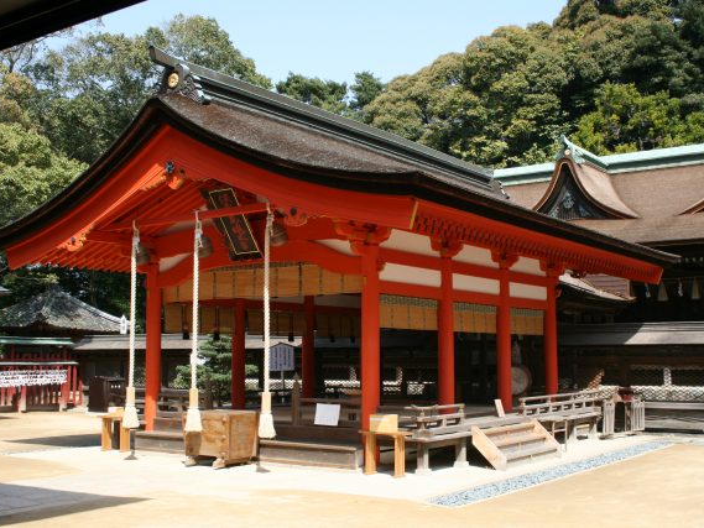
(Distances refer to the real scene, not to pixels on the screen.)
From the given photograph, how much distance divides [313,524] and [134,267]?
6.78 metres

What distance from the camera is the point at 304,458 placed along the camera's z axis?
39.6 feet

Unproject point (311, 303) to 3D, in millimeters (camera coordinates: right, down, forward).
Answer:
(-879, 853, 17301)

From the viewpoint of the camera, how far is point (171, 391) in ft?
47.9

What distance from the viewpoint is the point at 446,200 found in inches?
431

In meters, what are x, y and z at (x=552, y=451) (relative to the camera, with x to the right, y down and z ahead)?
(3.43, 3.22, 13.65)

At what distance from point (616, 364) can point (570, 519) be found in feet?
35.1

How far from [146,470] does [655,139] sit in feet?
129

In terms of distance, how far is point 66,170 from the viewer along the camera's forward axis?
3364cm

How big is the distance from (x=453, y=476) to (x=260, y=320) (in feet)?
25.4

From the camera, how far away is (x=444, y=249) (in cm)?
1324

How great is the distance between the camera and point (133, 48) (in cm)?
4603

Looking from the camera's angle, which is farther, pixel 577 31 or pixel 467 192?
pixel 577 31

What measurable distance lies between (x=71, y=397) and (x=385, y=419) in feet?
60.9

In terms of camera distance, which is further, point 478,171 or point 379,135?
point 478,171

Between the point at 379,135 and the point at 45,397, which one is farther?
the point at 45,397

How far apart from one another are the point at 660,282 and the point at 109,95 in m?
35.2

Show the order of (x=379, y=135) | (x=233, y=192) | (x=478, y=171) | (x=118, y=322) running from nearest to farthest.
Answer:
(x=233, y=192) < (x=379, y=135) < (x=478, y=171) < (x=118, y=322)

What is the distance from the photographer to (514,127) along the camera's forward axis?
47.3 metres

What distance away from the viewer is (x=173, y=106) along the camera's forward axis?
12.8 meters

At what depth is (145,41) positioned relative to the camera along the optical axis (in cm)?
4702

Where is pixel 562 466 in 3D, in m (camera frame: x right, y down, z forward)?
(3.32, 3.20, 12.59)

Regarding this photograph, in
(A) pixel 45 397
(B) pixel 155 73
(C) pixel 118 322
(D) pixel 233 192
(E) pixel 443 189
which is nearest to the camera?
(E) pixel 443 189
